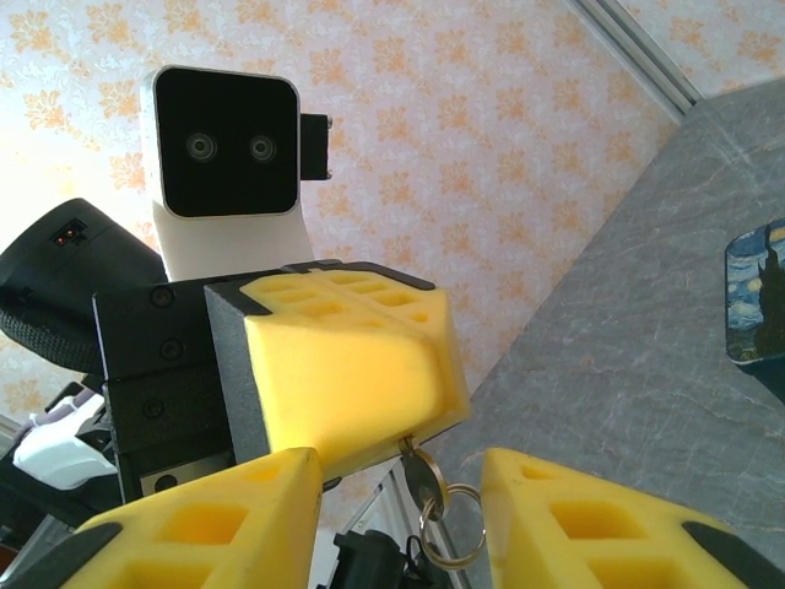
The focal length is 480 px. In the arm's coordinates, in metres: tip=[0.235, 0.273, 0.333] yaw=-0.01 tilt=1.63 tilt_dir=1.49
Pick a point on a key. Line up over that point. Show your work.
Key: at (417, 473)
Where the gripper would land: (399, 470)
Error right in the image ≈ 0.000 m
Error up in the image ≈ 0.005 m
Image right, in the arm's axes = (cos(yaw), sin(yaw)) = (cos(-0.01), sin(-0.01)) = (1.000, -0.010)
Image up, in the arm's axes = (-sin(yaw), cos(yaw)) = (0.010, 1.000)
Move = error right * image right + error up * image up = 0.000 * (1.000, -0.010) + 0.005 * (0.010, 1.000) = (0.000, 0.005) m
Goal = tip + move = (0.235, 0.273) + (0.000, 0.005) = (0.235, 0.278) m
Distance to move = sqrt(0.000^2 + 0.005^2) = 0.005 m
Lined up before the move (within 0.02 m)? 0.005 < 0.02, so yes
